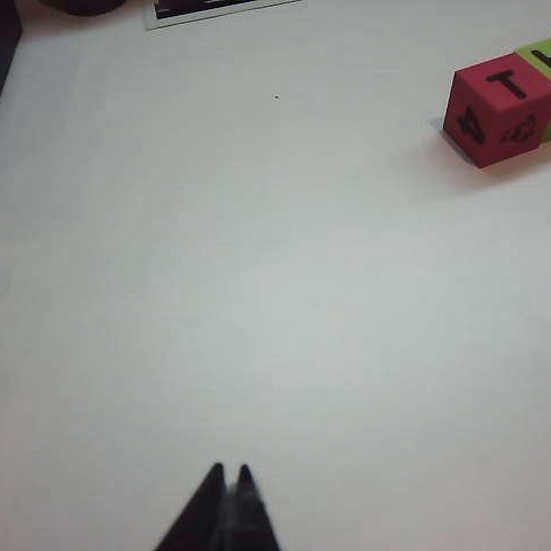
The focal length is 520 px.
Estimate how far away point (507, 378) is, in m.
0.287
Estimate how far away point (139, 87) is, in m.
0.478
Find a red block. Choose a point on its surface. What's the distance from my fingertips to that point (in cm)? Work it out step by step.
Where the fingertips would meet: at (229, 485), depth ≈ 9.5 cm
Red block: at (502, 98), depth ≈ 34.9 cm
Ahead = object depth − fingertip depth = 34.9 − 9.5 = 25.4 cm
Right of the fingertips ≈ 15.7 cm
Down from the fingertips ≈ -15.7 cm
Straight-line distance = √(ahead² + right² + down²) = √(25.4² + 15.7² + (-15.7)²) = 33.7 cm
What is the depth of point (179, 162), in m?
0.414
